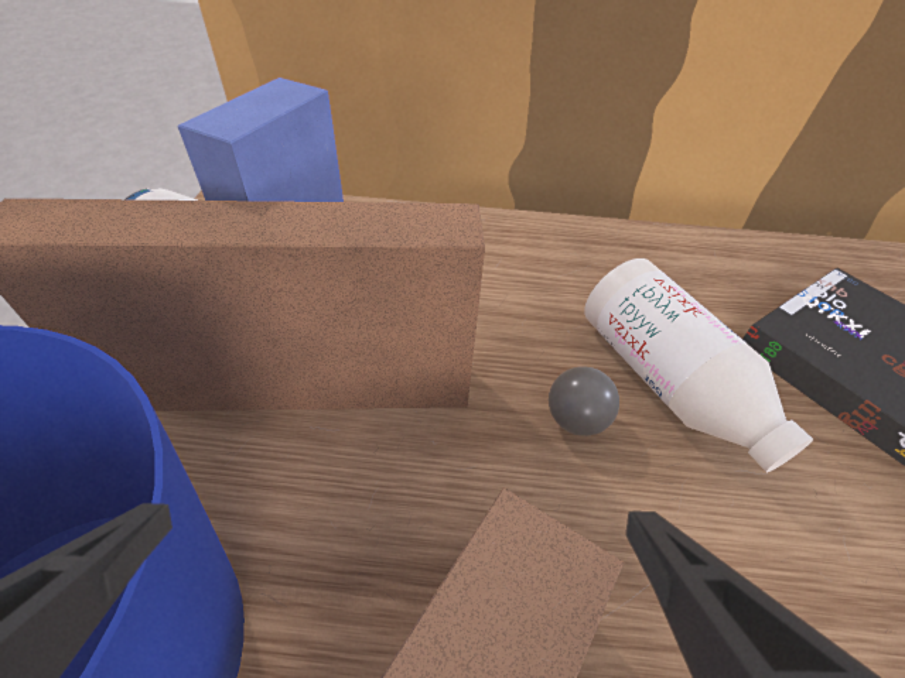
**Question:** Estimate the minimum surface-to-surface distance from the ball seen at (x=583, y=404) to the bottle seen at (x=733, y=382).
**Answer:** 2.7cm

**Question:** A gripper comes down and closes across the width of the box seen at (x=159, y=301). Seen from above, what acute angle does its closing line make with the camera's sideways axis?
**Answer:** 85 degrees

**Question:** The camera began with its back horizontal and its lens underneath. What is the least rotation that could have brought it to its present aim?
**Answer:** 42 degrees

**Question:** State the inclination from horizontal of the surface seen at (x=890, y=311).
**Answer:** 0 degrees

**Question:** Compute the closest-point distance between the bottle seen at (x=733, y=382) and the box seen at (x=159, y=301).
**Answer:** 9.3cm

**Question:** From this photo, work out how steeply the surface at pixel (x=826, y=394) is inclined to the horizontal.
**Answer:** 90 degrees

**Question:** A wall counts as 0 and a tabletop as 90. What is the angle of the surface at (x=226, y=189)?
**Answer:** 0 degrees

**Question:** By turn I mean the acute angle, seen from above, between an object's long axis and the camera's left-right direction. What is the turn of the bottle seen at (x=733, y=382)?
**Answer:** 64 degrees

